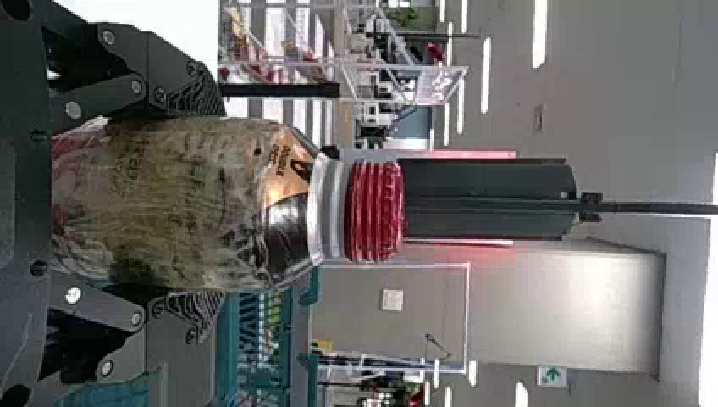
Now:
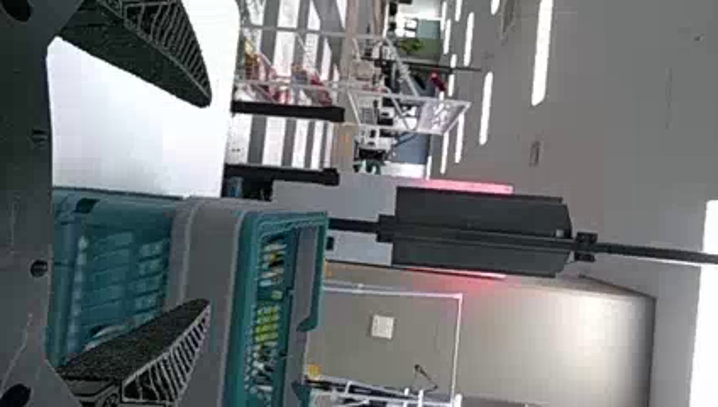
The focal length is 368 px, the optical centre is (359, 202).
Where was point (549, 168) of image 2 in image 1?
[553, 132]
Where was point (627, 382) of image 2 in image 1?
[637, 339]
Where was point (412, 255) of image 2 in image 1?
[416, 227]
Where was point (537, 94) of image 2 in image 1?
[538, 56]
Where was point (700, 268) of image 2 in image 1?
[710, 220]
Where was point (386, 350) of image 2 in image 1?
[397, 322]
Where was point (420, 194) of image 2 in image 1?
[423, 164]
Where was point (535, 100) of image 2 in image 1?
[536, 63]
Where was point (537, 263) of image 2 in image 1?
[543, 227]
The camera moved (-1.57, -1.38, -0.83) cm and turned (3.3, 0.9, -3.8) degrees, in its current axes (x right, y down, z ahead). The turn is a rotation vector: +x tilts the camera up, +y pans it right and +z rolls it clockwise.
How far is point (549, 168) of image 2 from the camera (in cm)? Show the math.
Same point in image 1: (553, 132)
Lens distortion: small
Without the rotation = (553, 132) rotated by (-3.3, -0.9, 3.8) degrees = (548, 167)
Shift in x = 548 - 549 = -1 px, too small to triangulate
Depth by eye ≈ 370.5 cm
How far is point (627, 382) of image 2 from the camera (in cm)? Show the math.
Same point in image 1: (637, 339)
Lens distortion: small
Without the rotation = (637, 339) rotated by (-3.3, -0.9, 3.8) degrees = (624, 380)
Shift in x = 624 - 627 = -3 px, too small to triangulate
Depth by eye ≈ 212.4 cm
